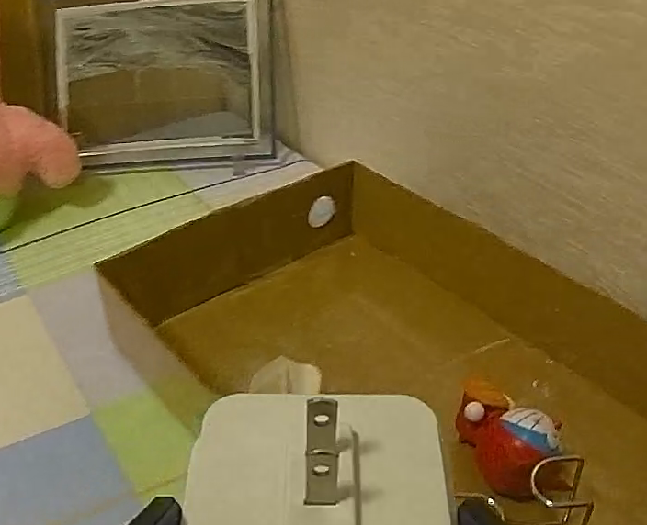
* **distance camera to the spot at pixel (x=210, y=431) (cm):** 14.3
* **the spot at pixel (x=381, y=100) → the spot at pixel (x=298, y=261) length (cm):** 15.2
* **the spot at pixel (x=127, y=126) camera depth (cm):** 61.7
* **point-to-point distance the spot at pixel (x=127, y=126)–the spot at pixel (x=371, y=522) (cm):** 55.6
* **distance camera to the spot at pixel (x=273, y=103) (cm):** 61.8
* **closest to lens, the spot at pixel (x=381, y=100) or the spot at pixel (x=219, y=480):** spot at pixel (x=219, y=480)
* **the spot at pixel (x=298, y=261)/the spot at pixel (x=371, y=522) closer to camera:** spot at pixel (x=371, y=522)
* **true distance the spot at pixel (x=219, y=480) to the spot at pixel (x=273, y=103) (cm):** 52.2
